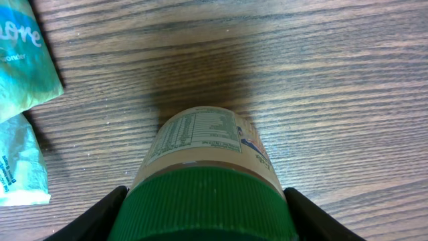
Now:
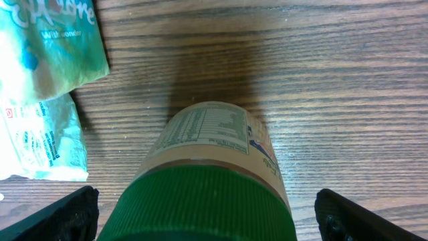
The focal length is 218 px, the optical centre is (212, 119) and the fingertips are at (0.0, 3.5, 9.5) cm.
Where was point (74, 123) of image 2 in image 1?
[31, 145]
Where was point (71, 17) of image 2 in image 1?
[13, 41]
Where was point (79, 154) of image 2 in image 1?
[38, 177]
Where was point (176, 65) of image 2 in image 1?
[130, 79]
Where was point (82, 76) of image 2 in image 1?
[30, 98]
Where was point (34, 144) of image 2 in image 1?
out of view
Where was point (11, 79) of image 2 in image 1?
out of view
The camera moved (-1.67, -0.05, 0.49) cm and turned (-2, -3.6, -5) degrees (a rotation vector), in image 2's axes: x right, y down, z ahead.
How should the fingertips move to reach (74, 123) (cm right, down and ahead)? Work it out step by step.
In image 1: (31, 145)
Lens distortion: small
Without the rotation = (31, 145) rotated by (2, 3.6, 5) degrees = (52, 122)
Parallax in x = 52 - 74 = -22 px
Pixels from centre = 52 - 212 = -160 px
Depth = (focal length × move right - pixels from centre × move ahead) / parallax = (218 × (-1.67) - (-160) × 0.49) / (-22) = (-364.06 - (-78.4)) / (-22) = -285.66 / (-22) = 13.0 cm
Right of the camera = (x - centre x) × depth / focal length = (74 - 212) × 13.0 / 218 = -8.2 cm
Down from the camera = (y - centre y) × depth / focal length = (123 - 119) × 13.0 / 218 = 0.2 cm
Offset = (right, down, depth) - fingertips = (-8.2, 0.2, 13.0) - (0.0, 3.5, 9.5) = (-8.2, -3.3, 3.5) cm
Between the fingers? no
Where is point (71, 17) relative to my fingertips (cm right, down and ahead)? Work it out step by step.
In image 1: (13, 41)
Lens distortion: small
Without the rotation = (13, 41) rotated by (2, 3.6, 5) degrees = (42, 21)
Parallax in x = 42 - 71 = -29 px
Pixels from centre = 42 - 212 = -170 px
Depth = (focal length × move right - pixels from centre × move ahead) / parallax = (218 × (-1.67) - (-170) × 0.49) / (-29) = (-364.06 - (-83.3)) / (-29) = -280.76 / (-29) = 9.7 cm
Right of the camera = (x - centre x) × depth / focal length = (71 - 212) × 9.7 / 218 = -6.3 cm
Down from the camera = (y - centre y) × depth / focal length = (17 - 119) × 9.7 / 218 = -4.5 cm
Offset = (right, down, depth) - fingertips = (-6.3, -4.5, 9.7) - (0.0, 3.5, 9.5) = (-6.3, -8.0, 0.2) cm
Between the fingers? no
